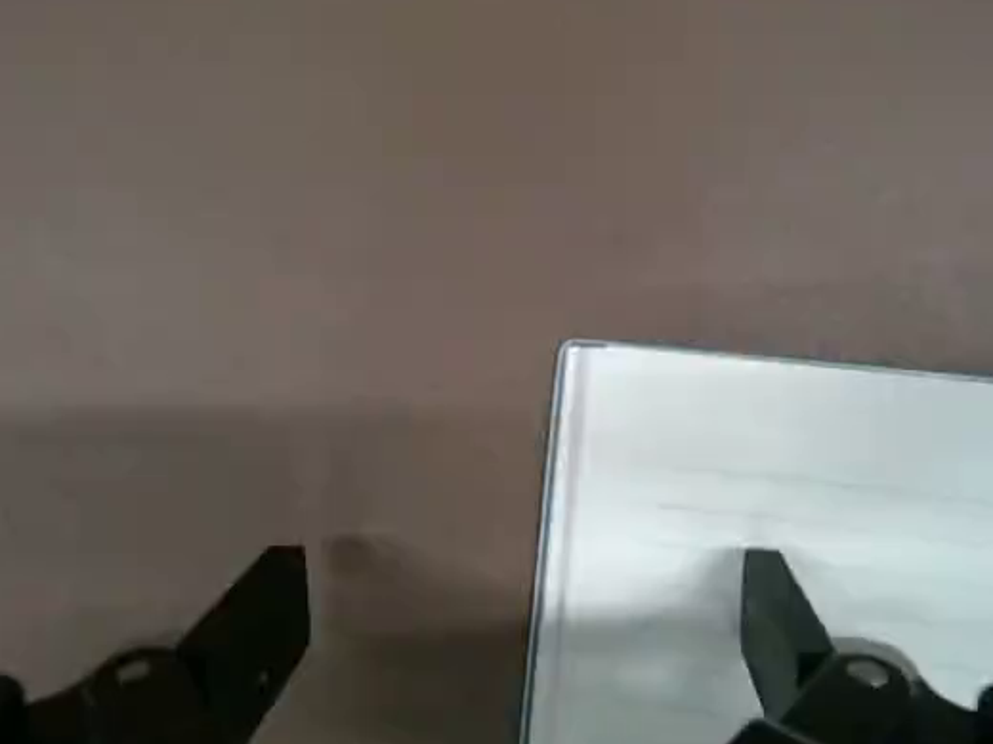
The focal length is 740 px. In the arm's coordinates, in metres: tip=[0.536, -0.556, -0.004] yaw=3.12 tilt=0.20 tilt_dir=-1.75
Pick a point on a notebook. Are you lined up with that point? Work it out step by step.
Notebook: at (978, 527)
Going straight down, the gripper lands at: (529, 556)
Gap right in the picture: about 0.090 m
Gap up in the picture: about 0.008 m
Picture right, in the arm's axes = (cos(yaw), sin(yaw)) = (cos(3.12), sin(3.12)) = (-1.000, 0.022)
Picture up, in the arm's axes = (-sin(yaw), cos(yaw)) = (-0.022, -1.000)
Move = gap right * picture right + gap up * picture up = 0.090 * (-1.000, 0.022) + 0.008 * (-0.022, -1.000) = (-0.090, -0.006) m
Goal = tip + move = (0.536, -0.556) + (-0.090, -0.006) = (0.446, -0.562) m
Distance to move = sqrt((-0.090)^2 + (-0.006)^2) = 0.090 m
Lined up (within 0.02 m)? 0.090 >= 0.02, so no
